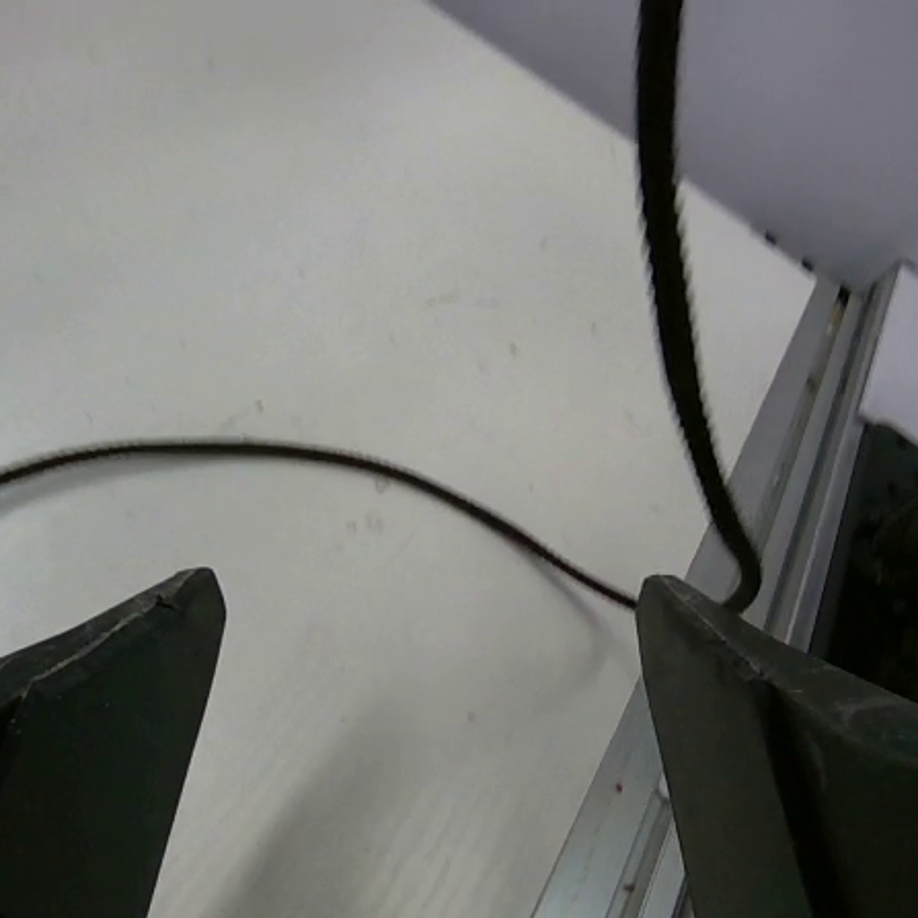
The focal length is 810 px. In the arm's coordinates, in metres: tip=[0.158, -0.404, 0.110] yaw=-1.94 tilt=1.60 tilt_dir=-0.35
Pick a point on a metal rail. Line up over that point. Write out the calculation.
Metal rail: at (604, 904)
Spot straight below the gripper: (300, 772)
Offset right in the picture ≈ 0.092 m
Offset up in the picture ≈ -0.021 m
Picture right, in the arm's axes = (cos(yaw), sin(yaw)) = (cos(-1.94), sin(-1.94)) = (-0.361, -0.933)
Picture up, in the arm's axes = (-sin(yaw), cos(yaw)) = (0.933, -0.361)
Move = offset right × picture right + offset up × picture up = 0.092 × (-0.361, -0.933) + (-0.021) × (0.933, -0.361) = (-0.053, -0.078) m
New position = tip + move = (0.158, -0.404) + (-0.053, -0.078) = (0.105, -0.482) m
Length of the move = √((-0.053)² + (-0.078)²) = 0.094 m
Lined up to begin with (within 0.02 m)? 0.094 ≥ 0.02, so no
